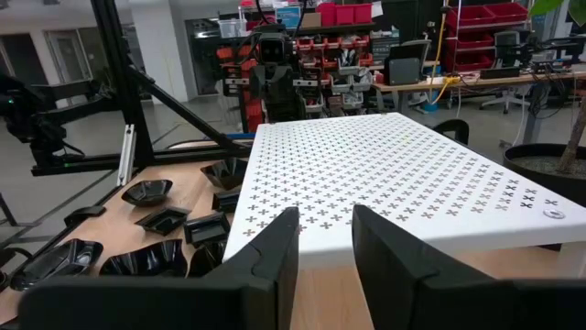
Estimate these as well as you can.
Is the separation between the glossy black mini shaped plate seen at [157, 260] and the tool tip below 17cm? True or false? false
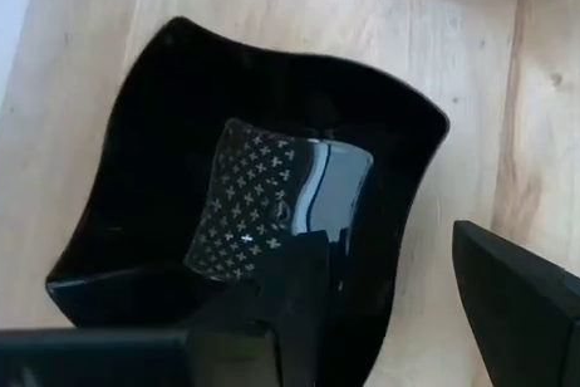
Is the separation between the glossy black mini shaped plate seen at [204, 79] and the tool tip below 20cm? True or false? true
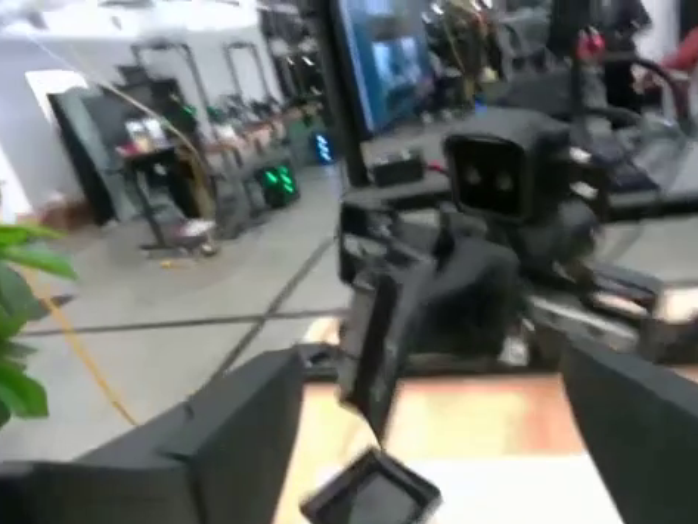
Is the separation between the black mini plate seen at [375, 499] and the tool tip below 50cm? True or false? true
